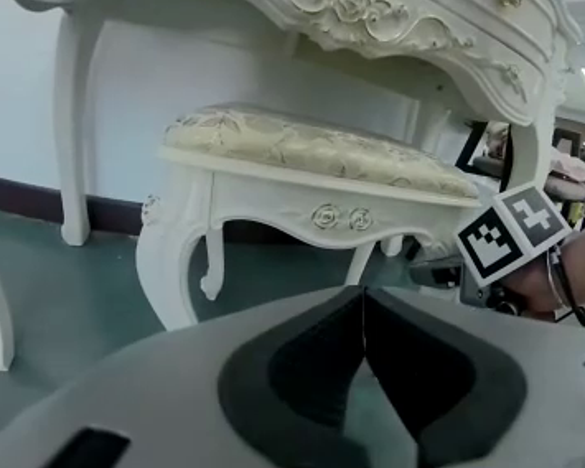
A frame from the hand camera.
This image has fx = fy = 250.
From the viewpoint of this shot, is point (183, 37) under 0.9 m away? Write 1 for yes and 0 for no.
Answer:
1
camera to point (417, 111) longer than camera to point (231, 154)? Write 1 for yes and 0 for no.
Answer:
1
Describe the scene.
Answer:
A white carved stool with a patterned cream cushion stands partly under an ornate white table on a greenish floor. Dark gripper jaws fill the bottom of the view, and at the right a hand is visible near a device with black-and-white square markers. Behind the furniture is a pale wall with a dark baseboard.
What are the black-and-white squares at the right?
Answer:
They are printed square markers with blocky patterns, mounted on a handheld device.
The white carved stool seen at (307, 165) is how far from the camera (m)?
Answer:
The white carved stool seen at (307, 165) sits about 0.215 m away.
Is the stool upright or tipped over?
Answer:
The stool is standing upright.
